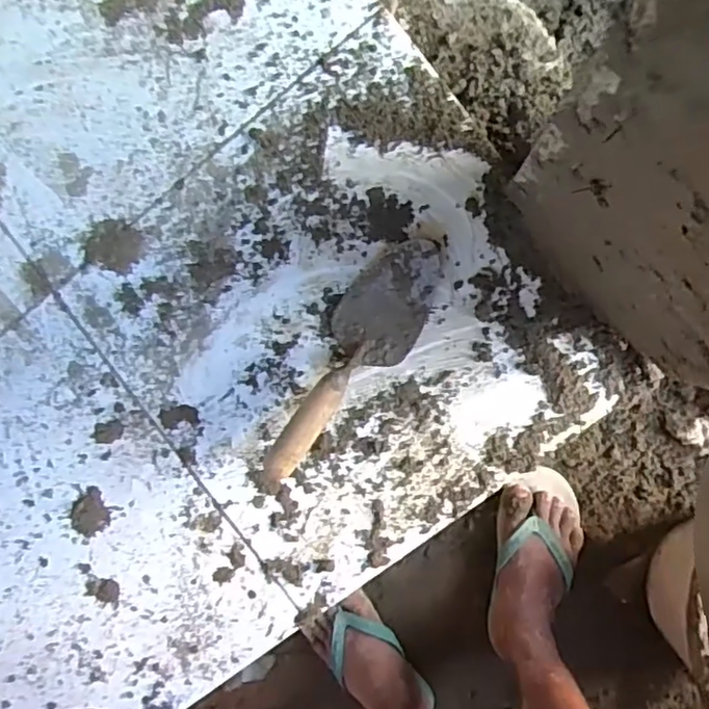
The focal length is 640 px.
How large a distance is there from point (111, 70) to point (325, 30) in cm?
24.8

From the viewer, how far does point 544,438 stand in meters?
0.708

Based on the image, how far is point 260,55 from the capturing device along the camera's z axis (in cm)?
70.7

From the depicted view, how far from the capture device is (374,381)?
721mm

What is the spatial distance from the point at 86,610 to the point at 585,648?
680 mm

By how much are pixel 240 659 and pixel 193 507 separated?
19.8cm

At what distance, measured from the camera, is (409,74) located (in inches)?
27.25

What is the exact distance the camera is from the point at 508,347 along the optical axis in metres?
0.707

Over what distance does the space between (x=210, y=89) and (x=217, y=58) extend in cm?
3.5

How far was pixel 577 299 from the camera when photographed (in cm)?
67.9

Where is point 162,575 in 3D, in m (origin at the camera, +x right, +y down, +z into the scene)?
(-0.234, 0.269, 0.779)

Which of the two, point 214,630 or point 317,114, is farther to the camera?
point 214,630

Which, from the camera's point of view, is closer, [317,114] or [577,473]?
[317,114]

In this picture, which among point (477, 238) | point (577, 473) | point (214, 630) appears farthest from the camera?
point (577, 473)

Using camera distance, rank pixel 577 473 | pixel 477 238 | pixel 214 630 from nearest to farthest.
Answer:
1. pixel 477 238
2. pixel 214 630
3. pixel 577 473

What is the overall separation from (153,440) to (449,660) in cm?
54.4

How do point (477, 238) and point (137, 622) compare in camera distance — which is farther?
point (137, 622)

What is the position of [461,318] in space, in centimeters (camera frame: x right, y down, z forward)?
(11.8, -4.0, 70.9)

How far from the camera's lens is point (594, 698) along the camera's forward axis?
0.909 meters

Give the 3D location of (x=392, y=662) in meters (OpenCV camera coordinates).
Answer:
(0.052, 0.426, 0.884)

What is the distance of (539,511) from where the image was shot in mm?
867

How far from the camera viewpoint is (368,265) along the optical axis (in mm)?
711

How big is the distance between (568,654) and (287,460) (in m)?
0.553
